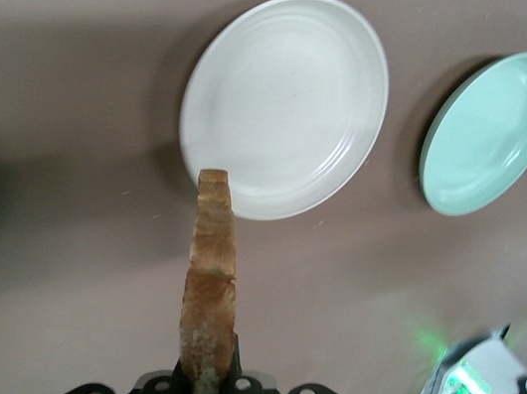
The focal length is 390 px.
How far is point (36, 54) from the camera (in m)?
0.26
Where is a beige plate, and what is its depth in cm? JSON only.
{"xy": [287, 97], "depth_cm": 34.2}
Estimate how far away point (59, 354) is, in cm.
40.6
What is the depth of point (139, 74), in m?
0.30
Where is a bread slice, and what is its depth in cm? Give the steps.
Position in the image: (211, 266)
Edge pixels: (182, 305), (234, 307)
Size in the image = sqrt((234 - 182)**2 + (307 - 305)**2) = 52 px
Physical size ~ 1.7 cm
Distance from the camera = focal length * physical size / size in the image = 390 * 1.7 / 52 = 12.8 cm
